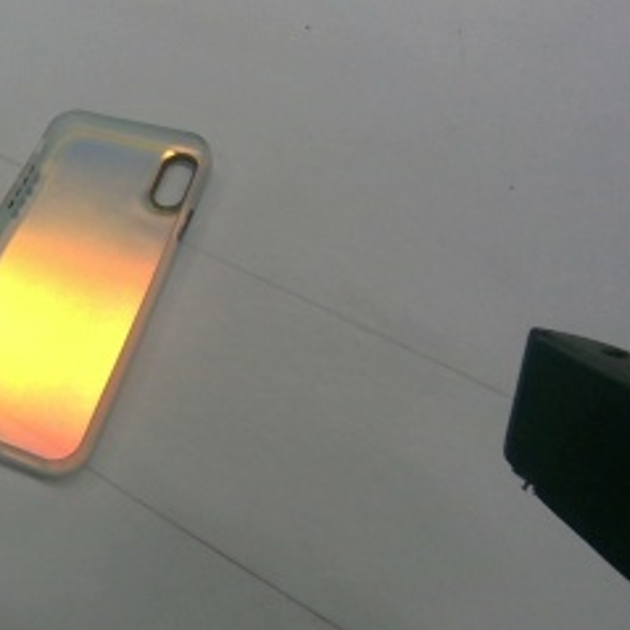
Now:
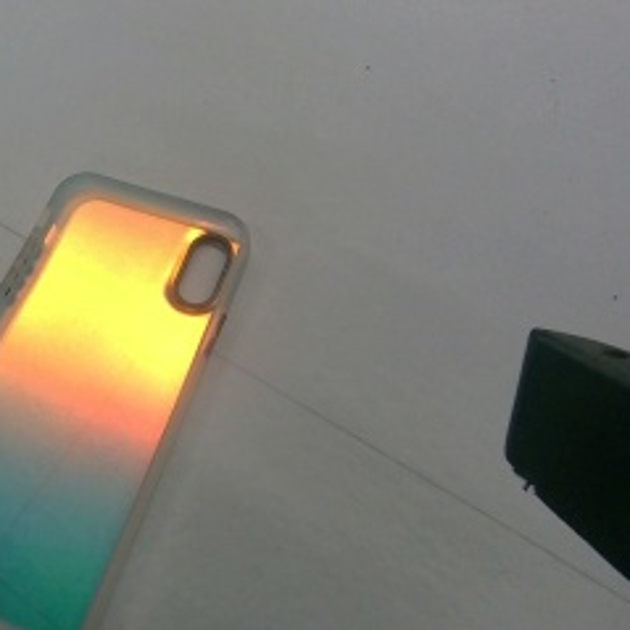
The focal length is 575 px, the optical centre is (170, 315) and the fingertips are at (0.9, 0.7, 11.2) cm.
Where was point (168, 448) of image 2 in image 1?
[148, 313]
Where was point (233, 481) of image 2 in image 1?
[202, 334]
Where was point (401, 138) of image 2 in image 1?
[337, 77]
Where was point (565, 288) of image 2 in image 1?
[472, 184]
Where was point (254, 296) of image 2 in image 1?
[217, 199]
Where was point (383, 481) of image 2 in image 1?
[327, 329]
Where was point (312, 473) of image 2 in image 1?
[268, 326]
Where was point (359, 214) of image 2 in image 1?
[302, 133]
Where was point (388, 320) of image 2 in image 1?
[328, 211]
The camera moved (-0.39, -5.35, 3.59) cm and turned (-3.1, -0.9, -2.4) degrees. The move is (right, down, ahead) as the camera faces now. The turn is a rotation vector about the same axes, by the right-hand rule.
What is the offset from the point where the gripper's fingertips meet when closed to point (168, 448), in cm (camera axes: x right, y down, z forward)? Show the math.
Match in image 1: (148, 313)
Lens distortion: small
Corrected for the turn = (148, 313) rotated by (3.1, 0.9, 2.4) degrees = (158, 281)
Shift in y = 281 - 448 = -167 px
Pixels from centre = 281 - 315 = -34 px
Depth = (focal length * move down - pixels from centre * move ahead) / shift = (575 * (-5.35) - (-34) * 3.59) / (-167) = (-3076.25 - (-122.06)) / (-167) = -2954.19 / (-167) = 17.7 cm
Right of the camera = (x - centre x) * depth / focal length = (168 - 170) * 17.7 / 575 = -0.1 cm
Down from the camera = (y - centre y) * depth / focal length = (448 - 315) * 17.7 / 575 = 4.1 cm
From the fingertips = (right, down, depth) - fingertips = (-0.1, 4.1, 17.7) - (0.9, 0.7, 11.2) = (-1.0, 3.4, 6.5) cm
Between the fingers? no
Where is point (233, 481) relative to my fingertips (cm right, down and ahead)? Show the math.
Match in image 1: (202, 334)
Lens distortion: small
Corrected for the turn = (202, 334) rotated by (3.1, 0.9, 2.4) degrees = (211, 304)
Shift in y = 304 - 481 = -177 px
Pixels from centre = 304 - 315 = -11 px
Depth = (focal length * move down - pixels from centre * move ahead) / shift = (575 * (-5.35) - (-11) * 3.59) / (-177) = (-3076.25 - (-39.49)) / (-177) = -3036.76 / (-177) = 17.2 cm
Right of the camera = (x - centre x) * depth / focal length = (233 - 170) * 17.2 / 575 = 1.9 cm
Down from the camera = (y - centre y) * depth / focal length = (481 - 315) * 17.2 / 575 = 5.0 cm
From the fingertips = (right, down, depth) - fingertips = (1.9, 5.0, 17.2) - (0.9, 0.7, 11.2) = (1.0, 4.3, 6.0) cm
Between the fingers? no
